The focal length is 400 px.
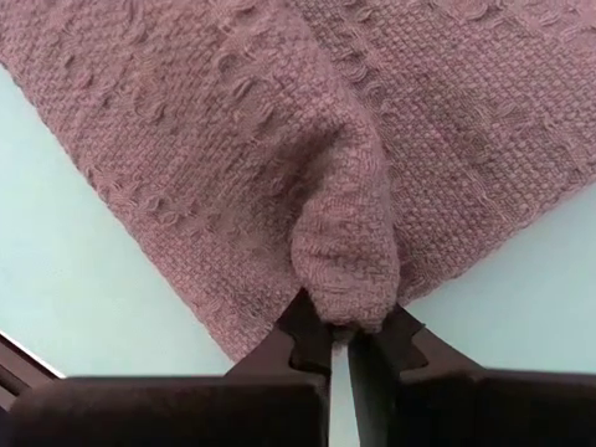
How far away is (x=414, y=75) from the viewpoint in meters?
0.11

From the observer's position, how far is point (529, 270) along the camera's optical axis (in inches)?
4.93

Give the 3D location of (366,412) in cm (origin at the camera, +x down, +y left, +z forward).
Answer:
(3.6, -1.3, 7.6)

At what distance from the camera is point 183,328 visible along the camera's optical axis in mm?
133

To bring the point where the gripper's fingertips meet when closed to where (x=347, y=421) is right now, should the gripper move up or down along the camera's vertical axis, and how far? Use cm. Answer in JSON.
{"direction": "down", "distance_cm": 4.5}

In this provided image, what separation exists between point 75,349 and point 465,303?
133mm

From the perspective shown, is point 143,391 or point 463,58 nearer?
point 143,391

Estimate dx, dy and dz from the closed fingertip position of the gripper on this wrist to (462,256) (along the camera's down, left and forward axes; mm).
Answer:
(-10, -36, 1)

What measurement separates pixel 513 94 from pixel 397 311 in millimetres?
65

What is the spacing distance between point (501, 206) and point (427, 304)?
0.04 m

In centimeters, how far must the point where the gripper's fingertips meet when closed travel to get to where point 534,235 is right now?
6.7

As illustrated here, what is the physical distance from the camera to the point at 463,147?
0.11m

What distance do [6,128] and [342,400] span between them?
0.14m

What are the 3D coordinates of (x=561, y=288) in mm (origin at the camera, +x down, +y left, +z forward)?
(20, -82, 124)

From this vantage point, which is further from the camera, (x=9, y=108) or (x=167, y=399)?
(x=9, y=108)

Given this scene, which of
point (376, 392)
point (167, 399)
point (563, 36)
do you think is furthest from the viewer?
point (563, 36)

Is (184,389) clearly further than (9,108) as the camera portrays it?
No

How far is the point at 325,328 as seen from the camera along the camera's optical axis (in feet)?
0.24

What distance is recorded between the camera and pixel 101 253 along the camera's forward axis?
13.3 centimetres

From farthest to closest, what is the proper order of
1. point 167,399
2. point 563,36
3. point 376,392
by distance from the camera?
point 563,36
point 376,392
point 167,399

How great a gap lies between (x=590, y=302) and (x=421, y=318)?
0.05 m

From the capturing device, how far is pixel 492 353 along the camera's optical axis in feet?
0.42

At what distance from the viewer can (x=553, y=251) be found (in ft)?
0.41

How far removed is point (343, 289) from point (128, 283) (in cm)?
8.0

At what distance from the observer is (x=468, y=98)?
105 mm

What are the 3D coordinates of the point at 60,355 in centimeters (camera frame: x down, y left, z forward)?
(4.7, 8.5, 14.1)

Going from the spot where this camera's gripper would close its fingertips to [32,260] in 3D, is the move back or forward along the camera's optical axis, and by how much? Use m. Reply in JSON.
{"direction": "forward", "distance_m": 0.028}
